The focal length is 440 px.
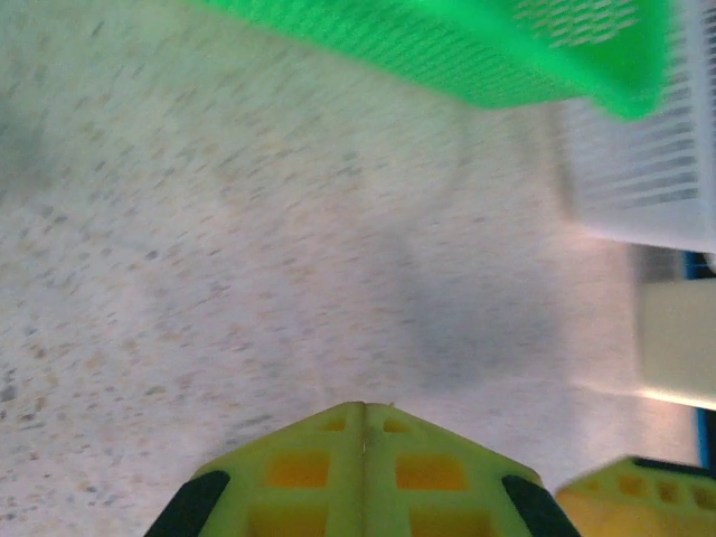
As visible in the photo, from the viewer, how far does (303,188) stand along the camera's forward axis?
0.686ft

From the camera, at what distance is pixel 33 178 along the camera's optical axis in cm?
14.5

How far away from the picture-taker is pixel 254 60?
0.196 meters

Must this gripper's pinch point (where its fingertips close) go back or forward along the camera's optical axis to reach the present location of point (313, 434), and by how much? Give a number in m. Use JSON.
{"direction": "back", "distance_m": 0.018}

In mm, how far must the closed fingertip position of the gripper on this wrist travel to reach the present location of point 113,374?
110

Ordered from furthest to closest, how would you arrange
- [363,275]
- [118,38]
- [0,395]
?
[363,275] → [118,38] → [0,395]

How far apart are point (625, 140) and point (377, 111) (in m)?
0.192

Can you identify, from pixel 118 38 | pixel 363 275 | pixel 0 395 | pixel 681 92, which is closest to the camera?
pixel 0 395

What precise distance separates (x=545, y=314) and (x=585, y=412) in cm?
10.2

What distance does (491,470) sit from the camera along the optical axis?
2.52 inches

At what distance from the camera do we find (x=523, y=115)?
0.328m

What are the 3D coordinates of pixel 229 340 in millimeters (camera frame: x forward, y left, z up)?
(183, 54, -31)

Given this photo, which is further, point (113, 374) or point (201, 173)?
point (201, 173)

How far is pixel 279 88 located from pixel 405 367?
0.517ft

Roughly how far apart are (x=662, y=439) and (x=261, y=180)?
1.661 ft

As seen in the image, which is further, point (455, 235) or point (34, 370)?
point (455, 235)

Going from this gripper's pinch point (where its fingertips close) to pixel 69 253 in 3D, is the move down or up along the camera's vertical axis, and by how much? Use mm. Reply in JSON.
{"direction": "up", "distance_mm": 39}

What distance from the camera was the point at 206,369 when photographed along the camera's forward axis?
177 mm

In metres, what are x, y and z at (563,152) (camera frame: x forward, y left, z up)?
(0.360, -0.171, 0.096)

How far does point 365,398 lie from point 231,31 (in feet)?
0.606

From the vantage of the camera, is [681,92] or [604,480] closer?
[604,480]

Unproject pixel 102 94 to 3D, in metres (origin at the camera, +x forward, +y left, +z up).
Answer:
(0.159, 0.094, 0.064)

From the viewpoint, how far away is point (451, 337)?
26.6 centimetres

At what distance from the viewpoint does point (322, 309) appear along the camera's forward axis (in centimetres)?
21.2

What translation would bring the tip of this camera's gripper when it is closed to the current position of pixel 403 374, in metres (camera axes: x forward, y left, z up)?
(0.148, -0.024, -0.025)

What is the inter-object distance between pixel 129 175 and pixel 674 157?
312 millimetres

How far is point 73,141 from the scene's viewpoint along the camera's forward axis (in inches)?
6.01
